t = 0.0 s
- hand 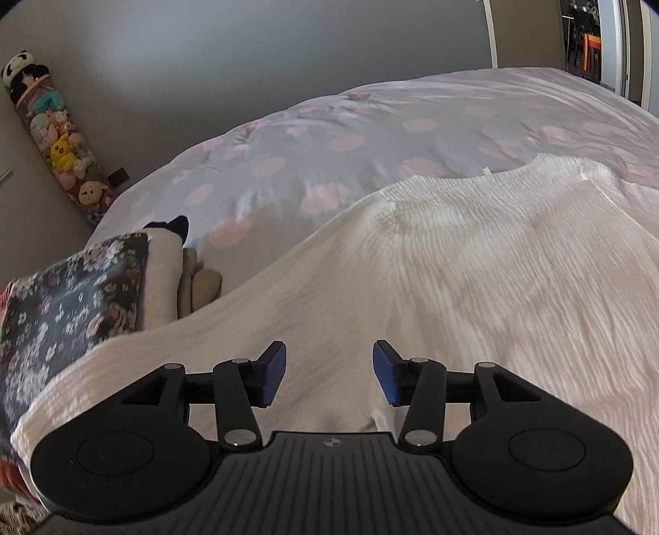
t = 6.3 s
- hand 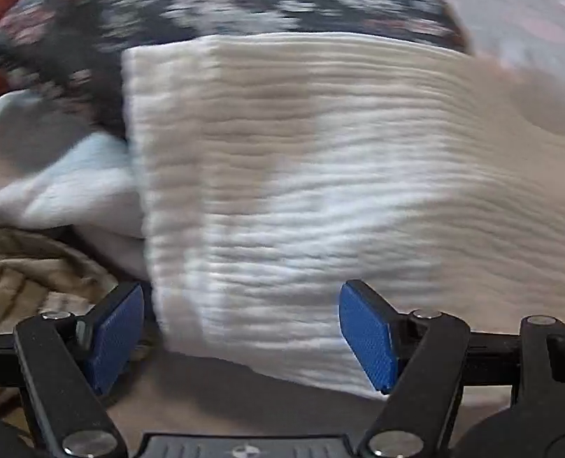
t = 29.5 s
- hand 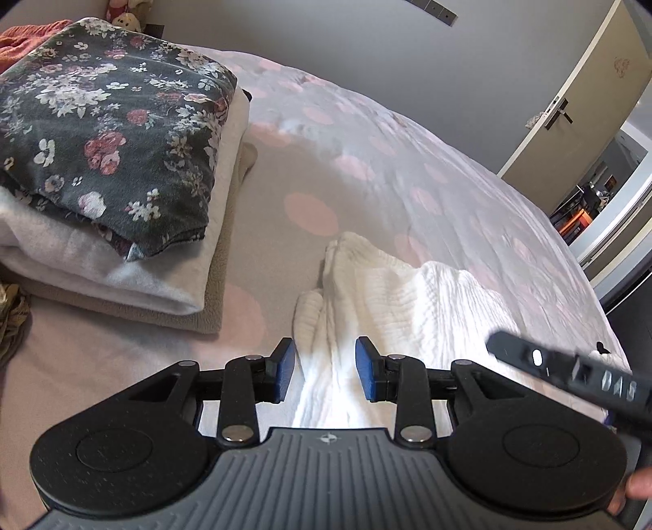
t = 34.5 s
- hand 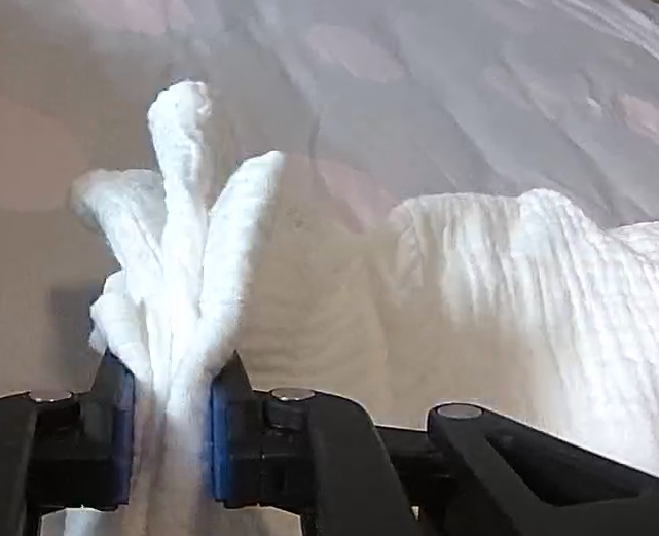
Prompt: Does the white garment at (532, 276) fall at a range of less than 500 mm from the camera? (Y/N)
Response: Y

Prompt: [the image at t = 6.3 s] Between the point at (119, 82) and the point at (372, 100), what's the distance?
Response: 101 mm

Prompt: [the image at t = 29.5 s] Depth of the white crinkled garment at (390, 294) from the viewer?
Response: 277 mm

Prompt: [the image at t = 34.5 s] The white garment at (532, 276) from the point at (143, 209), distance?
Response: 143 mm

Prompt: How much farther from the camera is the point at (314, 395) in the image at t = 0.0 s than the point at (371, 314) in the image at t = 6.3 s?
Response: 129 mm

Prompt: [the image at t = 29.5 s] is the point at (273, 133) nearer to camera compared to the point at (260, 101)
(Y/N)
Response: Y

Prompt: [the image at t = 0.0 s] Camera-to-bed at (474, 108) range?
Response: 554 mm

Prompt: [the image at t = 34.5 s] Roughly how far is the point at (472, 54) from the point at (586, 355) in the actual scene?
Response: 406 mm

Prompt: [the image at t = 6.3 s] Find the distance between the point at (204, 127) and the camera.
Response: 193 mm

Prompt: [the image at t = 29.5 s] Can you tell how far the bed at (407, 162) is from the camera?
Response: 619 mm

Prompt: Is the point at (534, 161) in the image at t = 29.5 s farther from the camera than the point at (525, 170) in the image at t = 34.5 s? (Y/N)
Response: Y

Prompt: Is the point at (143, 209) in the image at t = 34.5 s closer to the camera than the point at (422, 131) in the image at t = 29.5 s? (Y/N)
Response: Y

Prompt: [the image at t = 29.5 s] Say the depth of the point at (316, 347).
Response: 245 mm

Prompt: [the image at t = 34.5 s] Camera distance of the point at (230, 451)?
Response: 106 mm

